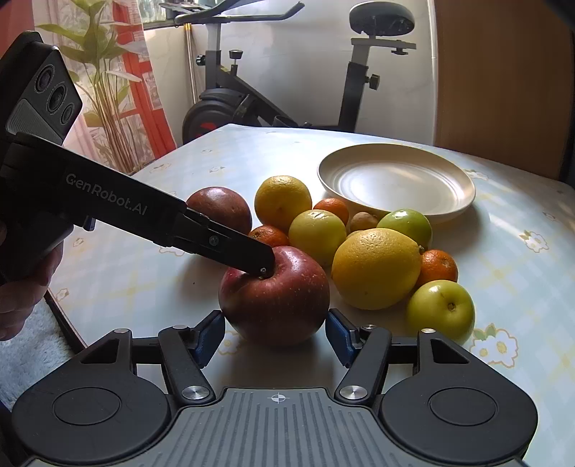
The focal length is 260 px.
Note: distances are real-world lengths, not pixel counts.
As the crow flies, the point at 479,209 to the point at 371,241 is 20.9 cm.
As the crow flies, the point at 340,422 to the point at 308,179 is 33.1 cm.
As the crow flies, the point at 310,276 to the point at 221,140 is 52.4 cm.
